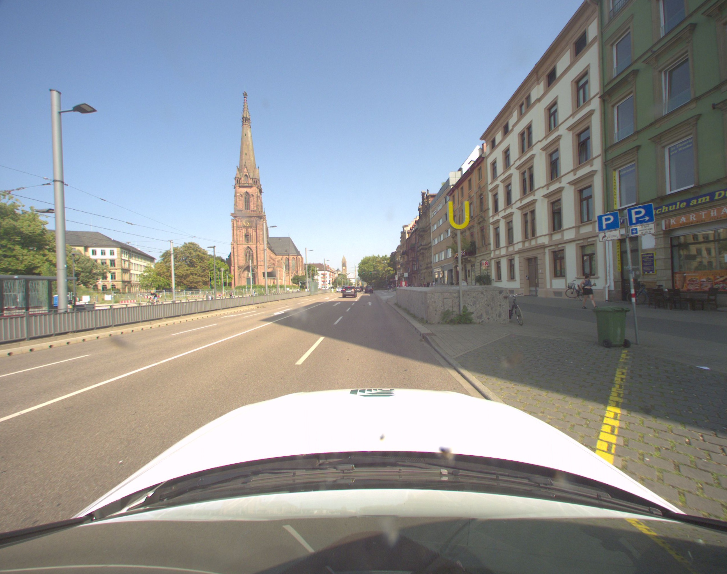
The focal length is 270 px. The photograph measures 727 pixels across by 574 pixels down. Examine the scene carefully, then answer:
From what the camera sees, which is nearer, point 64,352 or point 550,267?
point 64,352

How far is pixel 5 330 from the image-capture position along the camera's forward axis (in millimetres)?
8271

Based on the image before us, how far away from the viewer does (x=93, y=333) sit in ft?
35.4

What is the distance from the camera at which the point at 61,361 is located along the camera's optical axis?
6.56 meters

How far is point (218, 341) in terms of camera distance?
26.6 feet

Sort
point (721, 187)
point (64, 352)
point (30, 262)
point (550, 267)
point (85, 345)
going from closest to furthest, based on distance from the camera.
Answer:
1. point (64, 352)
2. point (85, 345)
3. point (721, 187)
4. point (550, 267)
5. point (30, 262)

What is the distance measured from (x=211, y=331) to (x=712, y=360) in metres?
13.5

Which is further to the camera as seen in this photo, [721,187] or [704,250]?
[704,250]

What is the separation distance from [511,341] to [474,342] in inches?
38.0

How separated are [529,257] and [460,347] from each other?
1975 cm

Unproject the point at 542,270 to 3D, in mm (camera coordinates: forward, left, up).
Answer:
(20589, -13179, 1111)

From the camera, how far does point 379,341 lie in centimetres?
766

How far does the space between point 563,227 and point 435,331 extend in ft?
52.4

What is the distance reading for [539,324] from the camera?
995 centimetres

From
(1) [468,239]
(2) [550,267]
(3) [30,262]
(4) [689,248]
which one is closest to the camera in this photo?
(4) [689,248]

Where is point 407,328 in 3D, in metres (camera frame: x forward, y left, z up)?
(10.09, -1.43, -1.56)

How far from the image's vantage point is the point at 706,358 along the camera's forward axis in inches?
203

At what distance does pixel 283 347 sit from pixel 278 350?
0.30 metres

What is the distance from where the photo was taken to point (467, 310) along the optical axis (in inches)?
399

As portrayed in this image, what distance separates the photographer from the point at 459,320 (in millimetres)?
10095

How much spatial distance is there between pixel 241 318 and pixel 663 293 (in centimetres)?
2070

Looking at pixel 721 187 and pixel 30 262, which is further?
pixel 30 262

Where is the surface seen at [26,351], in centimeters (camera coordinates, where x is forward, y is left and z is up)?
(827, 1041, -199)
